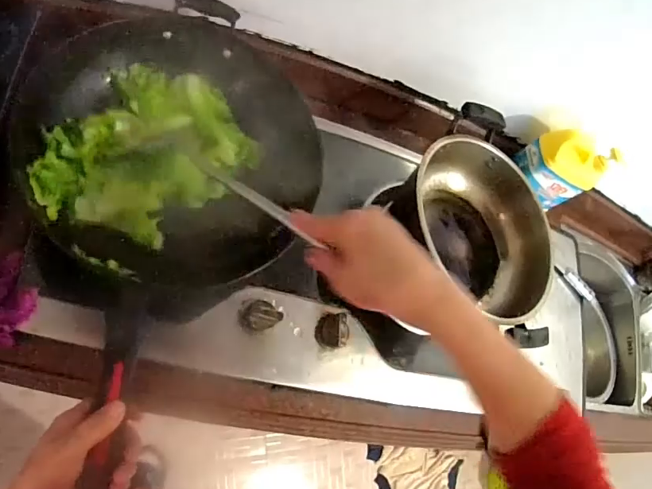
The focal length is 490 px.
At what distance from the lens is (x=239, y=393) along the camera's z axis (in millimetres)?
608

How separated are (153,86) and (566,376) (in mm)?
876

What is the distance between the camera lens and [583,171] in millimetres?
793

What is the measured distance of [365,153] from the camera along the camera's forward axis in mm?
840

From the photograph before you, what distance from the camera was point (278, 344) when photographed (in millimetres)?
621

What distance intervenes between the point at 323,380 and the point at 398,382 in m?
0.116

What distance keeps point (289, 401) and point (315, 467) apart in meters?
0.864

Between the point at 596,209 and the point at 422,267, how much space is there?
1046 mm

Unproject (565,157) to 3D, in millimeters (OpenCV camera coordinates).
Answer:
(423, -152, 769)

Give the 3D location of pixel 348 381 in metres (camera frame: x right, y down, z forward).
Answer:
(0.036, 0.185, 0.655)

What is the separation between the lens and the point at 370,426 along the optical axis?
0.685m

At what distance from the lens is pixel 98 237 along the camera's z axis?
0.493 meters

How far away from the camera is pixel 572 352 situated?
882 millimetres

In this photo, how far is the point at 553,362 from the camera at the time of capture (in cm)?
86.7

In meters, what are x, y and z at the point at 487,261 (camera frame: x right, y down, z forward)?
(0.264, 0.023, 0.760)

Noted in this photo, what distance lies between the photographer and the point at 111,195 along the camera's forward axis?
50.1 centimetres
